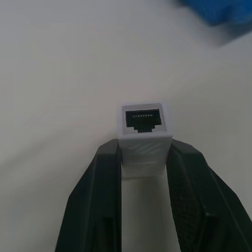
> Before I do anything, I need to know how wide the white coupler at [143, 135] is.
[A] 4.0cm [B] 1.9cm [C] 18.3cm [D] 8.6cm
[B] 1.9cm
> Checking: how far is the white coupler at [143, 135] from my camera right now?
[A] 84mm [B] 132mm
[A] 84mm
